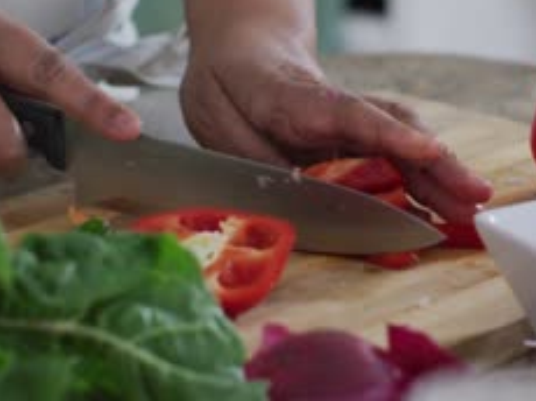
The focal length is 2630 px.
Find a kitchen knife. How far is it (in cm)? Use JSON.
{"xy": [215, 187], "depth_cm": 134.6}
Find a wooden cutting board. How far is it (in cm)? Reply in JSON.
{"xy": [395, 297], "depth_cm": 125.0}
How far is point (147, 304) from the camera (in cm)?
106.0
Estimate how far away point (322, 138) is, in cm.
136.7
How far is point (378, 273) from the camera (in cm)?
127.9
